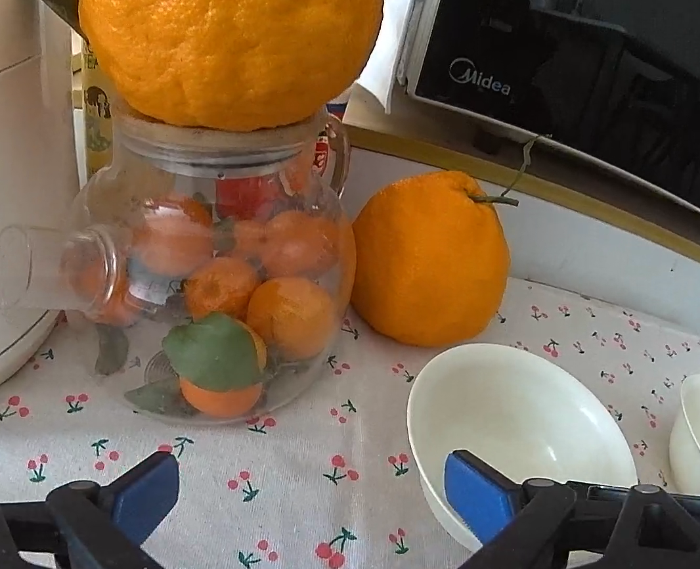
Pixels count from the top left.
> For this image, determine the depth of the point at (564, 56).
Around 0.264 meters.
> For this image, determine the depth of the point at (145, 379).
Around 0.200 meters.
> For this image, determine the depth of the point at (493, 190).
Around 0.368 meters.
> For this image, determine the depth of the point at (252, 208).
Around 0.180 meters.
